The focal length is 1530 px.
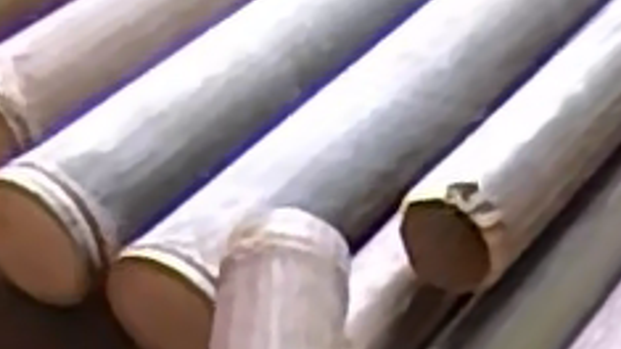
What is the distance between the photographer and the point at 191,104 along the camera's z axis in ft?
2.69

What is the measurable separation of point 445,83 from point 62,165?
0.803 ft

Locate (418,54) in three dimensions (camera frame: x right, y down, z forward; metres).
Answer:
(0.065, -0.072, 0.914)

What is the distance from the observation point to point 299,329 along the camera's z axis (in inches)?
26.04

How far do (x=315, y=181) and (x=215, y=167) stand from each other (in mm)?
57

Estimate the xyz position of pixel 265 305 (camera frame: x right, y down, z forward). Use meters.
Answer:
(-0.020, 0.057, 0.675)

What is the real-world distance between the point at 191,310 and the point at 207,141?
10.8 cm

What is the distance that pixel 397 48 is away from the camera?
0.92 metres

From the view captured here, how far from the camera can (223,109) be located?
82.1cm

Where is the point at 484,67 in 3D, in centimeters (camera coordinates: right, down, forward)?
(10.4, -6.4, 90.5)

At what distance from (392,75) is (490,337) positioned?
0.20 meters

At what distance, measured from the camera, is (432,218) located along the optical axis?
73.4 cm

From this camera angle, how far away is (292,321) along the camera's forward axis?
66.3cm

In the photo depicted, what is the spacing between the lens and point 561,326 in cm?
76.0

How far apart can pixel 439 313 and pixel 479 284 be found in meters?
0.03

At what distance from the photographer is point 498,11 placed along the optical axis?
0.95 meters

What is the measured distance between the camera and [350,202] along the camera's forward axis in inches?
31.40
